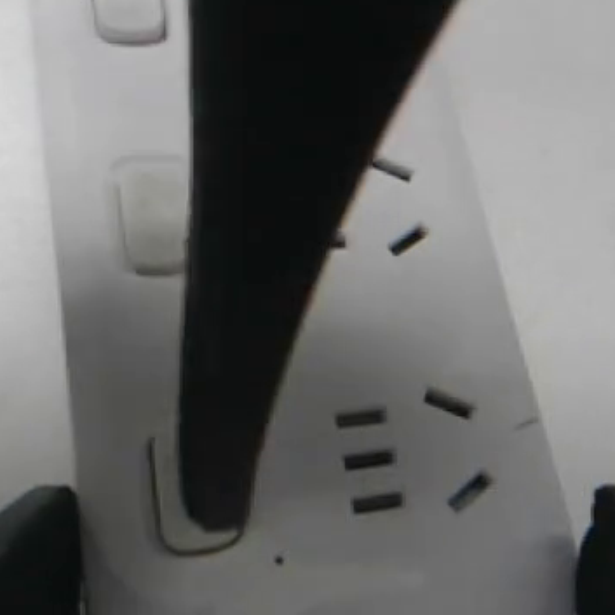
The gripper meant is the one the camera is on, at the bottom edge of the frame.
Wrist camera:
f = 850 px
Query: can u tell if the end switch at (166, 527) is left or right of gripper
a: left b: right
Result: a
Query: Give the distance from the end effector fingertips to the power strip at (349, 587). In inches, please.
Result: 0.3 inches.
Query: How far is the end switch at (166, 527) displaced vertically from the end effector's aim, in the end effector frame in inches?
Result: 0.5 inches up.
